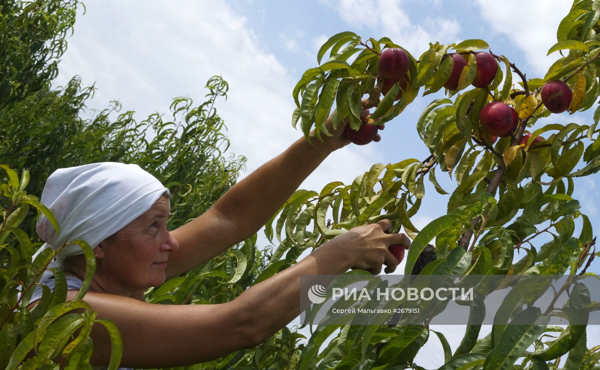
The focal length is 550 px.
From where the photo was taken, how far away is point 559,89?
1182 mm

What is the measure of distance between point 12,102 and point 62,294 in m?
4.58

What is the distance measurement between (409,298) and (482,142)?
458mm

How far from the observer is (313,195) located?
1.44 metres

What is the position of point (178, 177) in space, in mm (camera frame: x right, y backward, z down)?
(-1215, -5508, -79)

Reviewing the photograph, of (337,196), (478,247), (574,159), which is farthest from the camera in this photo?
(337,196)

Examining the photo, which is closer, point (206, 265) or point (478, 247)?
point (478, 247)

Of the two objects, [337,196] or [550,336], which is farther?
[337,196]

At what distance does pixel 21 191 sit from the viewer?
1.08 metres

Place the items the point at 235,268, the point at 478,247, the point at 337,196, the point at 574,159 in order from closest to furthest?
the point at 478,247 < the point at 574,159 < the point at 337,196 < the point at 235,268

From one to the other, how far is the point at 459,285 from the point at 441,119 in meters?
0.43

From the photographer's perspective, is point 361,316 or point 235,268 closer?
point 361,316

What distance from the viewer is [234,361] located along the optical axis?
1.43 meters

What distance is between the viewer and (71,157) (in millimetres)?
5336

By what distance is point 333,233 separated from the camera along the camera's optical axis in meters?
1.26

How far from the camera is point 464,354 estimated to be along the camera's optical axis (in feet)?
2.95

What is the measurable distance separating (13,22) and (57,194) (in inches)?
167

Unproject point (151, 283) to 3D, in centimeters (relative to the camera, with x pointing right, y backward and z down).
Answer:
(-37, -137, 24)

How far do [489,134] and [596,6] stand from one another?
424 millimetres

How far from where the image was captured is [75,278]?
129 cm

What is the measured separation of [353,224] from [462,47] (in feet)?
1.53

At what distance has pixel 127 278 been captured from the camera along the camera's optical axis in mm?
1350

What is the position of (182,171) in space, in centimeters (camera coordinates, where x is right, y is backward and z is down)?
(-118, -554, -13)
